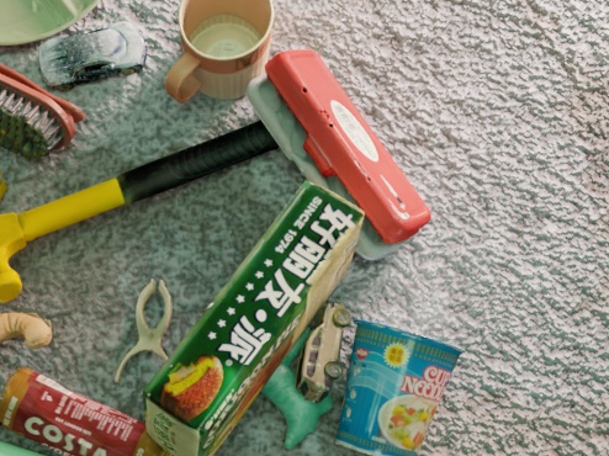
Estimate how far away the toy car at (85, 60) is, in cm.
107.0
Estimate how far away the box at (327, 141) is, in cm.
102.3
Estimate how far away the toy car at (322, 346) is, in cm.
98.9
